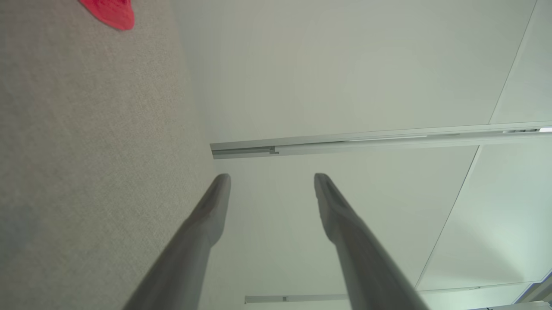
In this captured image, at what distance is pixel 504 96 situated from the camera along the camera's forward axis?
660 mm

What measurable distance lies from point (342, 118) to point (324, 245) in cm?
64.2

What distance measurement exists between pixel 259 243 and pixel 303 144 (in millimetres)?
548

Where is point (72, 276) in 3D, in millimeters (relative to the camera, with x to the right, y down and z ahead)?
(-133, 73, 131)

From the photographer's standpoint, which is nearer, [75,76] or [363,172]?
[75,76]

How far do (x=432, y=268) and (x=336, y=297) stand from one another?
1.851 ft

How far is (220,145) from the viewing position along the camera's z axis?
0.742 metres

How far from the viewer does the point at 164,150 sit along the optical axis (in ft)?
0.792

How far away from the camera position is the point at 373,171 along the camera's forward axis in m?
0.818

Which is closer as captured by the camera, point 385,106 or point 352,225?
point 352,225

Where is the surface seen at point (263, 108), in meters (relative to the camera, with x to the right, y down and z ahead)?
(-0.040, -0.183, 0.674)

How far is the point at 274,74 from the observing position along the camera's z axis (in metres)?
0.621

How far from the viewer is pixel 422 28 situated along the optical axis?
565 millimetres

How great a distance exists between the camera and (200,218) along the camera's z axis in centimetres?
8.0

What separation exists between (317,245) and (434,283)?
797 mm

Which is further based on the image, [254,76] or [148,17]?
[254,76]

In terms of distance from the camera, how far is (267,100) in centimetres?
66.1

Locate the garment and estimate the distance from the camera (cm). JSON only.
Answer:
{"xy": [110, 12], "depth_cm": 15.9}
